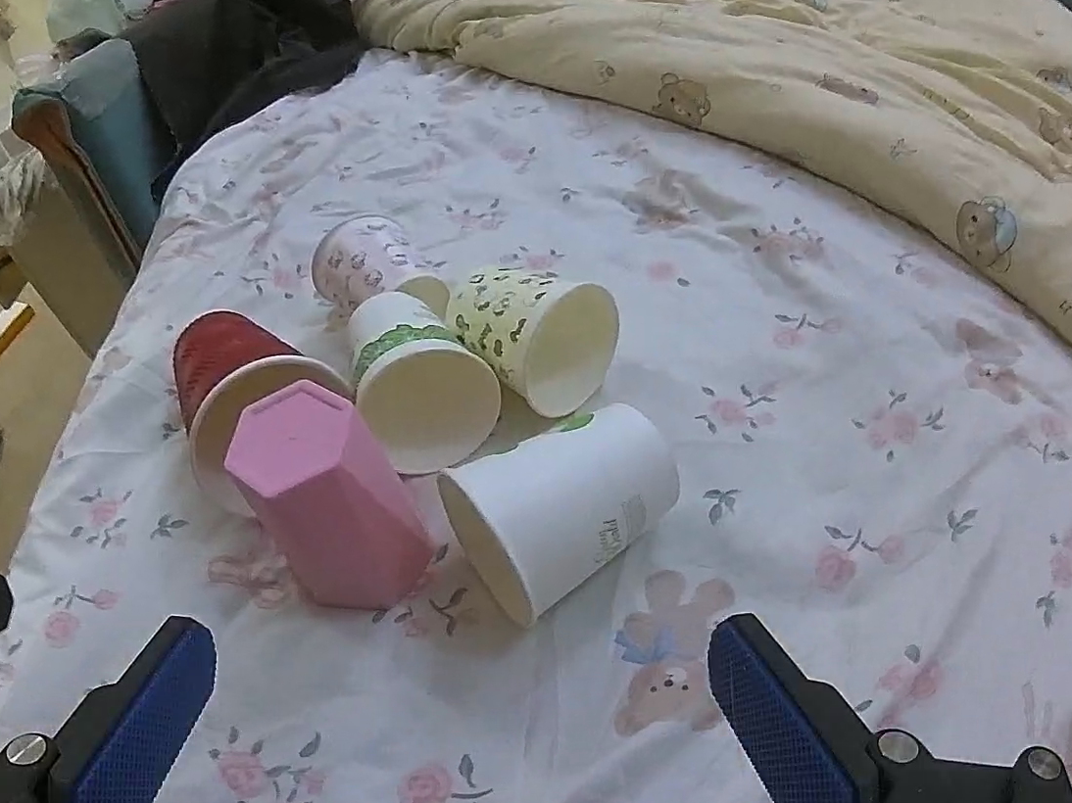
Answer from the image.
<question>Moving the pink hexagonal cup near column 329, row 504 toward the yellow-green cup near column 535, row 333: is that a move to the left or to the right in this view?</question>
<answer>Right.</answer>
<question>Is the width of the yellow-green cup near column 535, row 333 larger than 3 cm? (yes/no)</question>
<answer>Yes.</answer>
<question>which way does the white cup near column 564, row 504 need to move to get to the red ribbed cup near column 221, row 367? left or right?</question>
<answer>Left.</answer>
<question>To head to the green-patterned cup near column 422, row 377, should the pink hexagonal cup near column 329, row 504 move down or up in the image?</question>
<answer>Up.</answer>
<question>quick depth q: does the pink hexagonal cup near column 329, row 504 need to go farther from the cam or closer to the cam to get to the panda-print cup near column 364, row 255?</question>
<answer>Farther.</answer>
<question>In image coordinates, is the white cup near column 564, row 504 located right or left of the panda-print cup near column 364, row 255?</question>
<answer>Right.</answer>
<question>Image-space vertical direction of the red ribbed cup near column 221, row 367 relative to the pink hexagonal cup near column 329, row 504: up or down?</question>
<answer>Up.</answer>
